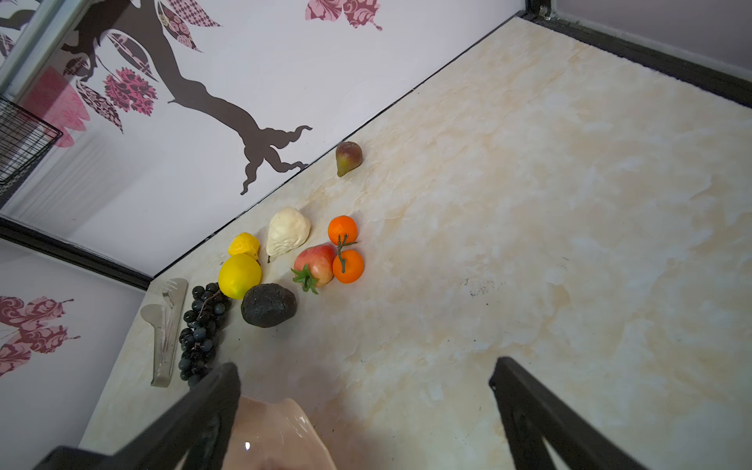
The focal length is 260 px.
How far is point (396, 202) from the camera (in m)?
0.397
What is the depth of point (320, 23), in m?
0.491
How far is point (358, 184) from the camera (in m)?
0.473
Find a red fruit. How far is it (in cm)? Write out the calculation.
Position in the image: (311, 268)
Edges: (301, 252), (330, 280)
Size in pixels = sqrt((330 - 301)^2 + (280 - 252)^2) = 40 px
Actual size: about 5.5 cm
Depth = focal length * actual size / size in pixels = 260 * 5.5 / 40 = 35.8 cm
